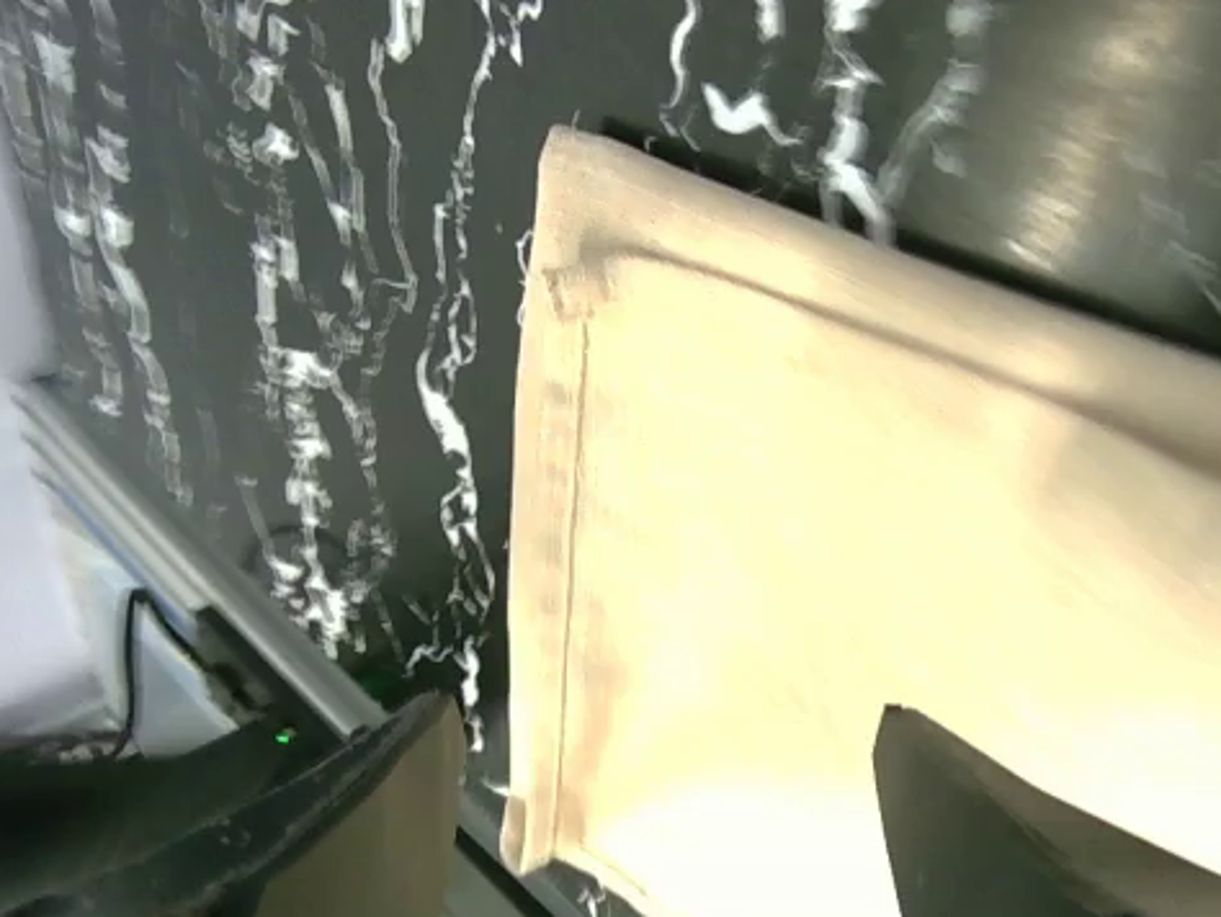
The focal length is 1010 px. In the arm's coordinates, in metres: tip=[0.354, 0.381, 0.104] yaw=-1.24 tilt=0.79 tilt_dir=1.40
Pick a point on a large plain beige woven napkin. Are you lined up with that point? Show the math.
Large plain beige woven napkin: pixel (833, 477)
Spot straight below the gripper: (958, 513)
Offset right in the image ~ -0.031 m
Offset up in the image ~ 0.000 m
Image right, in the arm's axes = (cos(yaw), sin(yaw)) = (cos(-1.24), sin(-1.24)) = (0.325, -0.946)
Image up, in the arm's axes = (-sin(yaw), cos(yaw)) = (0.946, 0.325)
Move = offset right * image right + offset up * image up = -0.031 * (0.325, -0.946) + 0.000 * (0.946, 0.325) = (-0.010, 0.029) m
Goal = tip + move = (0.354, 0.381) + (-0.010, 0.029) = (0.344, 0.410) m
Length of the move = sqrt((-0.010)**2 + 0.029**2) = 0.031 m
Lined up (within 0.02 m)? 0.031 >= 0.02, so no
